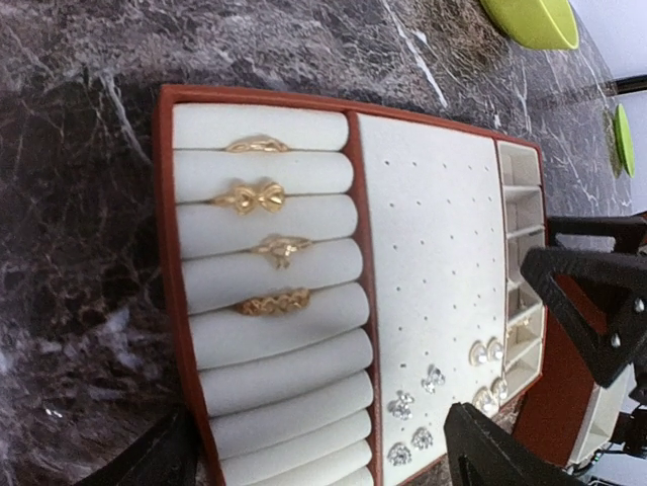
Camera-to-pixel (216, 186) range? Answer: Roughly 8.6 cm.
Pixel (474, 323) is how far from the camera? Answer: Roughly 14.2 cm.
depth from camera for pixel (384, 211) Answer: Roughly 11.2 cm.
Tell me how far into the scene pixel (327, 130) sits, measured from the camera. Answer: Roughly 10.2 cm.
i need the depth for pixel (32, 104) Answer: Roughly 7.5 cm.
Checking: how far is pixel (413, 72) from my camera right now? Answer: Roughly 15.5 cm.
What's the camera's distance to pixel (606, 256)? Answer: Roughly 12.1 cm.
